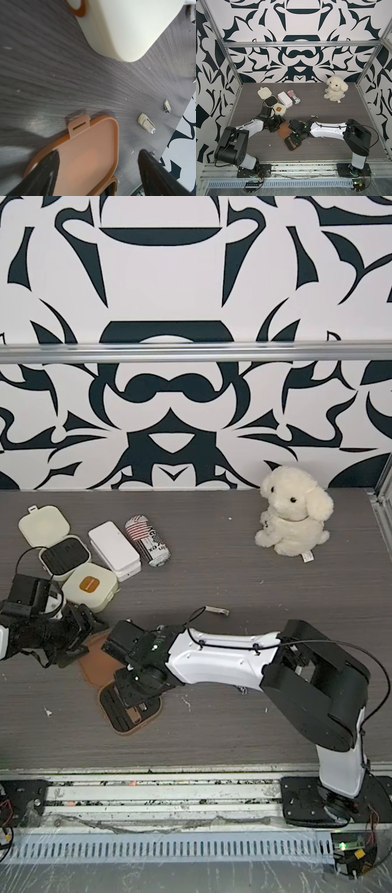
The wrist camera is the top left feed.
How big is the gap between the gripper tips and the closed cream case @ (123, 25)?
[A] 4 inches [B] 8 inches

A

